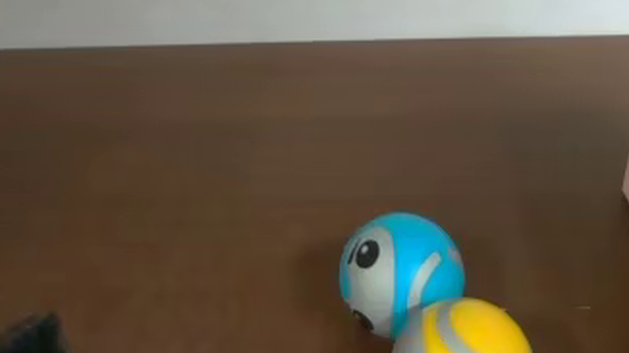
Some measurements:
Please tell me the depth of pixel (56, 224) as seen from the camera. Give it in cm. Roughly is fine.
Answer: 41
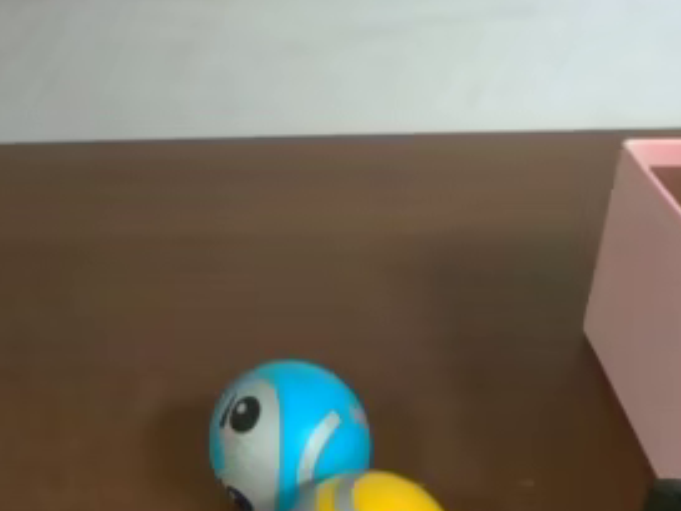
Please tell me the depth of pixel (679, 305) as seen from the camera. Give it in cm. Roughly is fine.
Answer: 31
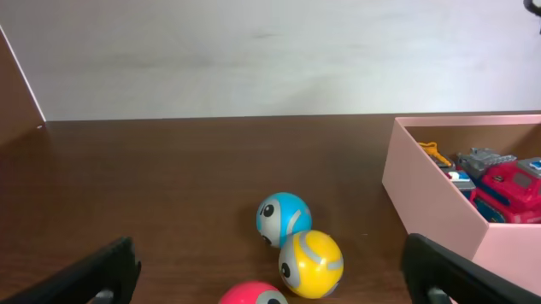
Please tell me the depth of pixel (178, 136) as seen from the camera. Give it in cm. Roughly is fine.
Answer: 55
